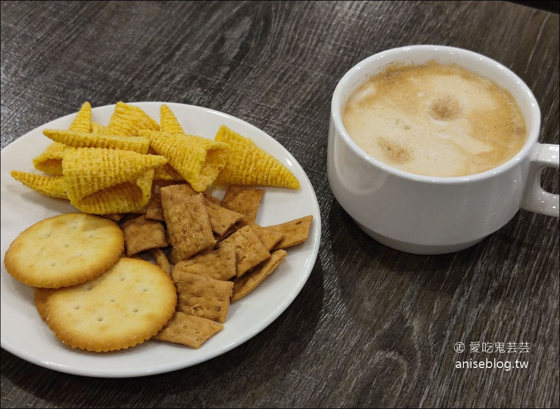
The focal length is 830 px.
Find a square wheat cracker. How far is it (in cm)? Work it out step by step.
Location: (203, 296)
Edge pixels: (175, 285), (229, 305)
Apparent span = sqrt((229 - 175)^2 + (305 - 285)^2) = 58 px
Actual span ≈ 2.1 cm
Distance = focal length * actual span / apparent span = 830 * 2.1 / 58 = 30.1 cm
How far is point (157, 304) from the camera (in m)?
0.300
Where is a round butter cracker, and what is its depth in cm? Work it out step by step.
Location: (112, 307)
Edge pixels: (48, 325), (175, 289)
Apparent span = sqrt((175 - 48)^2 + (325 - 289)^2) = 132 px
Actual span ≈ 4.8 cm
Distance = focal length * actual span / apparent span = 830 * 4.8 / 132 = 30.2 cm
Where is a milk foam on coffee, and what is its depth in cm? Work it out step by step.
Location: (434, 121)
Edge pixels: (344, 109), (525, 130)
Apparent span = sqrt((525 - 344)^2 + (130 - 109)^2) = 182 px
Actual span ≈ 7.1 cm
Distance = focal length * actual span / apparent span = 830 * 7.1 / 182 = 32.4 cm
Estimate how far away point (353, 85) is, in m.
0.331
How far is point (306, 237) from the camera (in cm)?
31.8
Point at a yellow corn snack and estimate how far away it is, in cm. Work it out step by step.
Location: (97, 140)
Edge pixels: (42, 132), (149, 146)
Apparent span = sqrt((149 - 42)^2 + (146 - 132)^2) = 108 px
Actual span ≈ 4.3 cm
Distance = focal length * actual span / apparent span = 830 * 4.3 / 108 = 33.0 cm
